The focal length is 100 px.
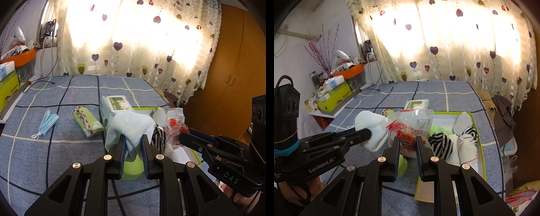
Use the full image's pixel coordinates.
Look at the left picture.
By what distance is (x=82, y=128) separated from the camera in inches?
10.28

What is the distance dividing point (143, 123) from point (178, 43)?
927mm

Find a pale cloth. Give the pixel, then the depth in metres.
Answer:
(131,126), 0.119 metres

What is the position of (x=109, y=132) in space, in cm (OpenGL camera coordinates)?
(-2.7, -2.5, -11.7)

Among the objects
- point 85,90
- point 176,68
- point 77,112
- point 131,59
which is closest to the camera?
point 77,112

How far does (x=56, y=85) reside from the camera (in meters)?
0.419

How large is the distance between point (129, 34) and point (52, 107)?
623 millimetres

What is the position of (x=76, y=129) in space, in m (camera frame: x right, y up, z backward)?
(-0.170, -0.053, -0.273)

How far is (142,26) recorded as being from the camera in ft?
1.686

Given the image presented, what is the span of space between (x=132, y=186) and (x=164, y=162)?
18.3 centimetres

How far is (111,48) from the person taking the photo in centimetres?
59.3

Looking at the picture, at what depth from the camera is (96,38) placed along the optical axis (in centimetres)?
49.2

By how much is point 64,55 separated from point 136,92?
0.501 metres

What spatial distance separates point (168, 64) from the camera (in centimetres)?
82.4

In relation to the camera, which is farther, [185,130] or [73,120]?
[73,120]

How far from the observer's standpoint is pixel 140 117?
134mm

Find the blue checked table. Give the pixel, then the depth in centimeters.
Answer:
(50,149), 19.3 centimeters

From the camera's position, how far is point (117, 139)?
0.378 ft

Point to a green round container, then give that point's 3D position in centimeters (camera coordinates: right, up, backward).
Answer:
(133, 167), at (0.2, -11.0, -17.8)

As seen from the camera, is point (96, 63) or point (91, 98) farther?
point (96, 63)
